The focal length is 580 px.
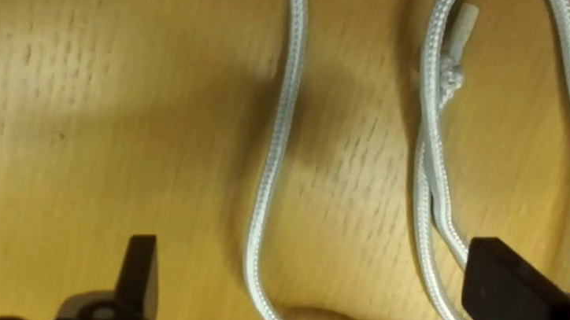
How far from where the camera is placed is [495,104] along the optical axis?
0.753ft

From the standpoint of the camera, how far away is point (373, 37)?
21.2 centimetres

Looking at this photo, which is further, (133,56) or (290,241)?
(290,241)

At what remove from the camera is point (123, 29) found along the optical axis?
19.3cm

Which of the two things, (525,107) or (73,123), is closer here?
(73,123)

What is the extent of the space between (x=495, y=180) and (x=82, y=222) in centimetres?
16.1

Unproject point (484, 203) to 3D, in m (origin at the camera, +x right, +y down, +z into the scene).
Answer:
(0.078, 0.017, 0.242)

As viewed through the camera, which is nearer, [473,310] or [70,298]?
[473,310]

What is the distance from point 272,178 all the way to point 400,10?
0.244 ft

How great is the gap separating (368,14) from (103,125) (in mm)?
101

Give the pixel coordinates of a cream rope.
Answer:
[279, 134]

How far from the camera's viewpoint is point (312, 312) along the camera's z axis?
0.242m

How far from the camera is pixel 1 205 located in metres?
0.202

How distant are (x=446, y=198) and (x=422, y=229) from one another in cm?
1.6

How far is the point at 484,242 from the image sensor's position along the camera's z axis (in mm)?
159

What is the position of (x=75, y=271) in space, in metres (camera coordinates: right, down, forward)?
(-0.082, 0.044, 0.216)

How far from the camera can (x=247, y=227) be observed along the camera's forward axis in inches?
8.83

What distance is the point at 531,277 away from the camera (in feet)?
0.456
